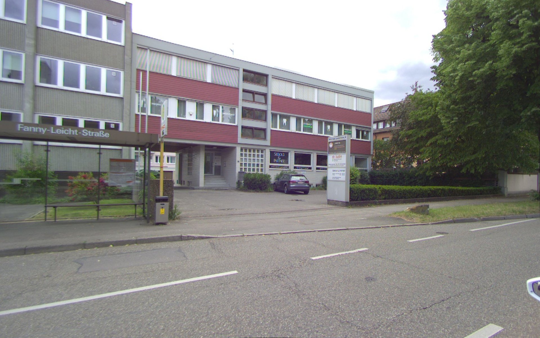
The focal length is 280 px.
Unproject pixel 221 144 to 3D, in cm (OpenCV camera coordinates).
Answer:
(-411, -210, 2243)

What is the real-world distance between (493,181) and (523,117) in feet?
27.6

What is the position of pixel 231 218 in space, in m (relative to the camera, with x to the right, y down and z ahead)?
(-1.34, 1.52, 9.26)

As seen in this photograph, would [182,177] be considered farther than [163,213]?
Yes

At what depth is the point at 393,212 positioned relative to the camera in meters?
10.7

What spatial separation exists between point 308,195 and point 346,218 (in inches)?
320

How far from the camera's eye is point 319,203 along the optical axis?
521 inches

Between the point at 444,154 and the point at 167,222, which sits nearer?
the point at 167,222

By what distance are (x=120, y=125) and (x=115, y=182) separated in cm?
1067

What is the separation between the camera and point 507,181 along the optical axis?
21446 mm

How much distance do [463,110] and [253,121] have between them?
50.5ft

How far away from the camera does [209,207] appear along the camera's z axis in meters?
11.7

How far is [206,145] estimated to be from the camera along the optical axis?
23606 mm

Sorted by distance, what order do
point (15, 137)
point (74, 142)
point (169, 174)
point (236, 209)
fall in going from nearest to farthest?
1. point (15, 137)
2. point (74, 142)
3. point (236, 209)
4. point (169, 174)

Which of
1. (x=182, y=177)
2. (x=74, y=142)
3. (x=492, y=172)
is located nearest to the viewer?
(x=74, y=142)

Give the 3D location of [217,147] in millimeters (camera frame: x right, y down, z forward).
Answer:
(-5059, -2076, 25851)

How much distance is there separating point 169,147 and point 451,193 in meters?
23.1

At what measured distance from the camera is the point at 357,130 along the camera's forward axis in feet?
107

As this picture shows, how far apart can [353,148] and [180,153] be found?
18195mm

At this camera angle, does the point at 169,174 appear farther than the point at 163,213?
Yes

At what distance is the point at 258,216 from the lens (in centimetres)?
980

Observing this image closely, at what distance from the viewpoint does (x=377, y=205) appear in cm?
1313

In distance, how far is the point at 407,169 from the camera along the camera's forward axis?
24.8 m
